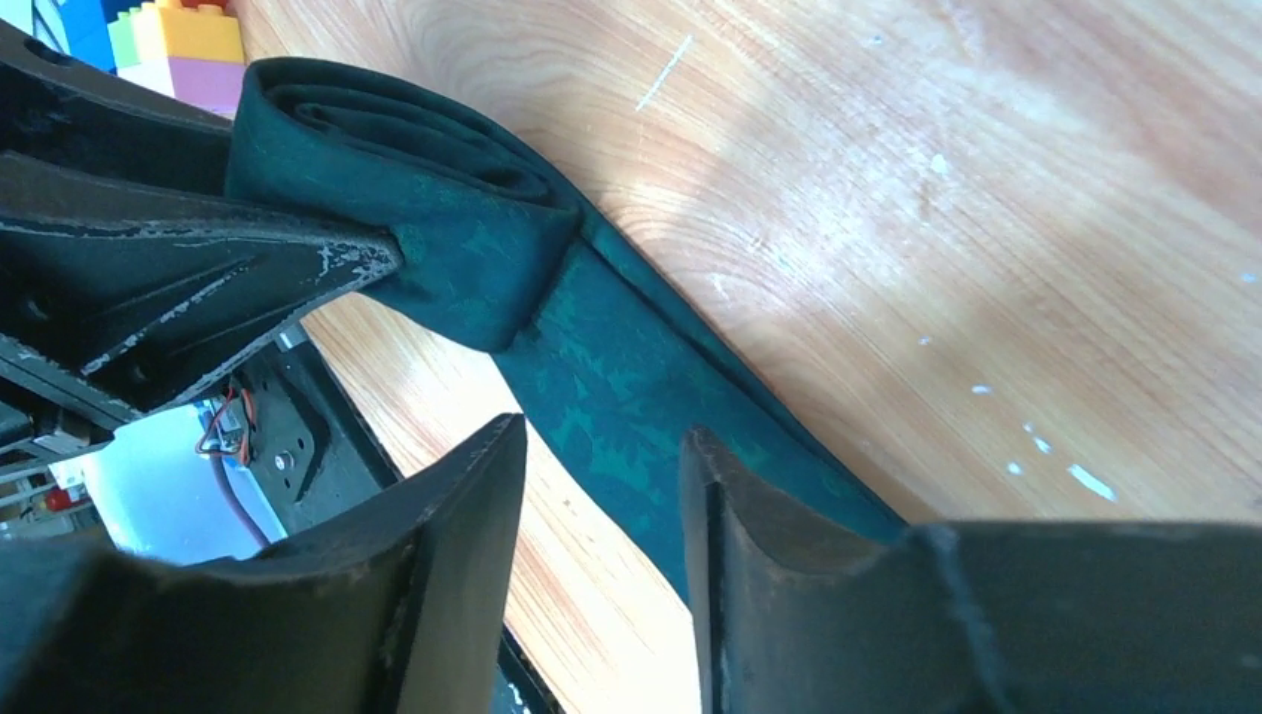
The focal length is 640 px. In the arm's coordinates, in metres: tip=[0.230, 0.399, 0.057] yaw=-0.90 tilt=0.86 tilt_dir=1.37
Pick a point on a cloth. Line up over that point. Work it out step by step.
Cloth: pixel (523, 281)
Spot straight below the gripper: (681, 392)
Gap right in the picture ≈ -0.046 m
Gap up in the picture ≈ 0.027 m
Picture right, in the arm's axes = (cos(yaw), sin(yaw)) = (cos(-0.90), sin(-0.90)) = (0.622, -0.783)
Picture up, in the arm's axes = (-sin(yaw), cos(yaw)) = (0.783, 0.622)
Move = gap right * picture right + gap up * picture up = -0.046 * (0.622, -0.783) + 0.027 * (0.783, 0.622) = (-0.007, 0.053) m
Goal = tip + move = (0.230, 0.399) + (-0.007, 0.053) = (0.223, 0.452) m
Distance to move = sqrt((-0.007)^2 + 0.053^2) = 0.053 m
Lined up to begin with (within 0.02 m)? 0.053 >= 0.02, so no
